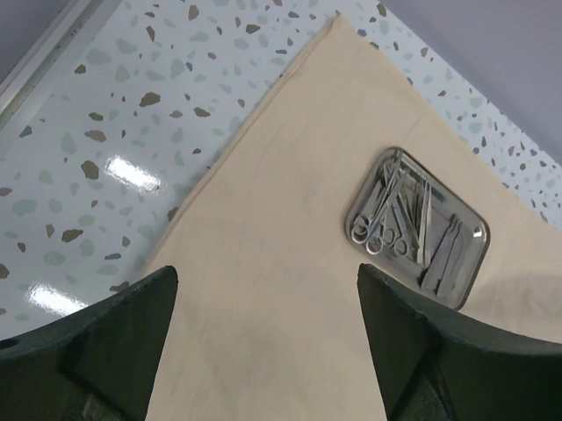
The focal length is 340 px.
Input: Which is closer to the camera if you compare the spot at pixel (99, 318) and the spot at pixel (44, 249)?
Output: The spot at pixel (99, 318).
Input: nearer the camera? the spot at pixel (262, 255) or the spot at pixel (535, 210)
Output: The spot at pixel (262, 255).
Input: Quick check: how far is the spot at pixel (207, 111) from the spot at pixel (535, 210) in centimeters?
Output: 59.5 cm.
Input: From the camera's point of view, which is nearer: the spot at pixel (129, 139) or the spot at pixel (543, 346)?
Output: The spot at pixel (543, 346).
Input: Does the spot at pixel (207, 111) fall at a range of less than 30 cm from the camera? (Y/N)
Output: N.
